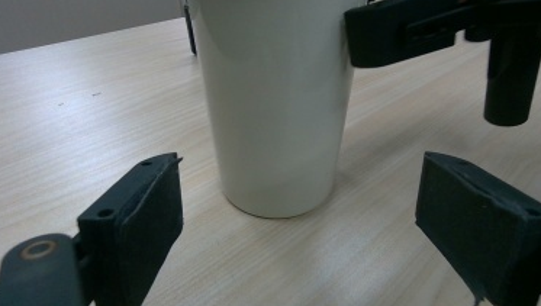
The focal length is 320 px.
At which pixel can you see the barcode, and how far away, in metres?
I can't answer that: there isn't a barcode in the photo.

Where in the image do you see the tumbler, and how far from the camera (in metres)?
[279, 103], 0.148 m

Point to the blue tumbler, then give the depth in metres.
I'd need a view that shows the blue tumbler, and this one doesn't.

